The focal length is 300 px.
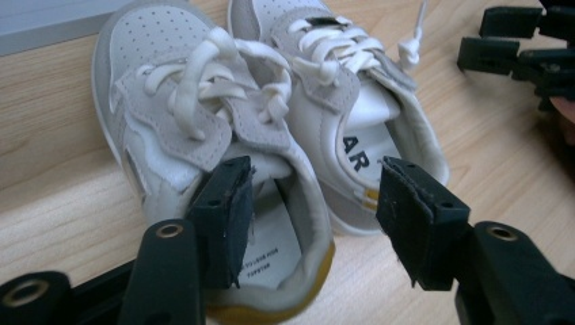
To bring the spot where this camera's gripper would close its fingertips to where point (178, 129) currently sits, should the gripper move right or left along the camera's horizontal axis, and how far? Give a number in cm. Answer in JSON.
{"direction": "left", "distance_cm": 4.6}

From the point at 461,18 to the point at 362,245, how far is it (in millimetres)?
234

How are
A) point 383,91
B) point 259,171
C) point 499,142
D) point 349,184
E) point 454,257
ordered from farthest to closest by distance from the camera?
point 499,142 → point 383,91 → point 349,184 → point 259,171 → point 454,257

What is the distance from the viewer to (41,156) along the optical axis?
0.449ft

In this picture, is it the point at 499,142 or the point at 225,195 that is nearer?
the point at 225,195

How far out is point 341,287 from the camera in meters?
0.163

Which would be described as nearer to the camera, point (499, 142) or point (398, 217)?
point (398, 217)

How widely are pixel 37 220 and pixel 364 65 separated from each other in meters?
0.162

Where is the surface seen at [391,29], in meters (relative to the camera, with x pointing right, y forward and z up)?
(0.082, 0.233, 0.107)

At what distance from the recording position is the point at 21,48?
14.5 centimetres

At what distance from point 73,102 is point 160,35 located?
61mm

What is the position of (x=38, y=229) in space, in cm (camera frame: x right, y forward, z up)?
(-11.0, 12.9, -3.0)

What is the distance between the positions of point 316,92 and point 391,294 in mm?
126

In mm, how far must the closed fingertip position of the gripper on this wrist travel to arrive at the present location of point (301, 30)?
77

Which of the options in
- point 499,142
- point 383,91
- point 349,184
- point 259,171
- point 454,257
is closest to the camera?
point 454,257

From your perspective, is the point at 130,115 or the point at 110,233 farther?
the point at 110,233

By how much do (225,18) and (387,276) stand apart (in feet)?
0.620

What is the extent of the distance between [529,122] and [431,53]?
11.0cm

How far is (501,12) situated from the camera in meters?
0.245

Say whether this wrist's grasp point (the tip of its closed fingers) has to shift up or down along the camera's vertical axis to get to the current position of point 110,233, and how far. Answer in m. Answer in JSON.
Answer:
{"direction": "down", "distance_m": 0.026}

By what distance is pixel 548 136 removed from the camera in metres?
0.260

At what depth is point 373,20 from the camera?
23.0 cm

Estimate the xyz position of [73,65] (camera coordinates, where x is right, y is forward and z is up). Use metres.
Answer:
(-0.112, 0.153, 0.051)

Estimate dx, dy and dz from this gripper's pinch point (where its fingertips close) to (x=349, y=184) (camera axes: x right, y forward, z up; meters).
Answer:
(0.015, 0.006, -0.002)

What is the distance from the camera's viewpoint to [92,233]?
5.31 inches

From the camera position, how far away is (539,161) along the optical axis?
0.809ft

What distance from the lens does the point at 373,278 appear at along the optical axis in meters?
0.170
